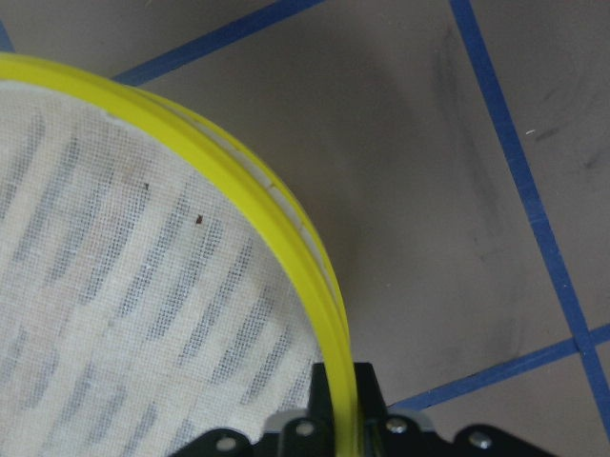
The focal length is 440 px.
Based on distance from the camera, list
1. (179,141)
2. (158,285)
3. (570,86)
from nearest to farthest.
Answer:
1. (179,141)
2. (158,285)
3. (570,86)

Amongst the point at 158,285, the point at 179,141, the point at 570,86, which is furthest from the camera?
the point at 570,86

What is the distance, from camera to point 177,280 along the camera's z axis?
158mm

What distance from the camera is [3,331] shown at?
0.161m

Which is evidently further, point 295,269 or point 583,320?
point 583,320

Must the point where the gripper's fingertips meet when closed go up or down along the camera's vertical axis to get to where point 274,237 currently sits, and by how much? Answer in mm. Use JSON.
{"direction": "up", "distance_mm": 57}

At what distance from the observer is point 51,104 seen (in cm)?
14.2

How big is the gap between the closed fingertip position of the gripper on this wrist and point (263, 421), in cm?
3.0

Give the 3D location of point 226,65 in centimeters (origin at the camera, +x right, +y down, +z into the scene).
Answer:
(-4.7, -8.9, 24.3)

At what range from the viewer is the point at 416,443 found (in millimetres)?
106

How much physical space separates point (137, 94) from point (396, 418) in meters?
0.109

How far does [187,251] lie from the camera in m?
0.156

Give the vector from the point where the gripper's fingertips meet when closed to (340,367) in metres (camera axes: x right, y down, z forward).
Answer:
(-0.003, -0.020, -0.037)

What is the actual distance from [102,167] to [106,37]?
134mm

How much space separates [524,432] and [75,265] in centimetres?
26.0

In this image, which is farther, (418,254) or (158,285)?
(418,254)

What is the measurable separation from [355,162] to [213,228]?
0.384 ft

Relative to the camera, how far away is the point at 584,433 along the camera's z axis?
0.260 meters

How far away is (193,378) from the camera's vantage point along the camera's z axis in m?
0.162

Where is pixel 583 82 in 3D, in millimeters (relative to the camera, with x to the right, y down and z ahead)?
(147, -77, 236)

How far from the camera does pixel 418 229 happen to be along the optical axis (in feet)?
0.820

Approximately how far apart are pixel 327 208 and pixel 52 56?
17.7cm

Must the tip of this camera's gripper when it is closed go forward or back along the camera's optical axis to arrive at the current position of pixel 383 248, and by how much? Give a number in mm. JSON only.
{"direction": "forward", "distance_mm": 92}

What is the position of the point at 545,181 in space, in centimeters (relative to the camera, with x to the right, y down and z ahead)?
(13.0, -2.5, 24.4)

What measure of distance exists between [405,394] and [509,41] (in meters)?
0.208

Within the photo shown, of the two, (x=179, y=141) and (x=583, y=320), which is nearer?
(x=179, y=141)

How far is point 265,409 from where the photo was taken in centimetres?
16.0
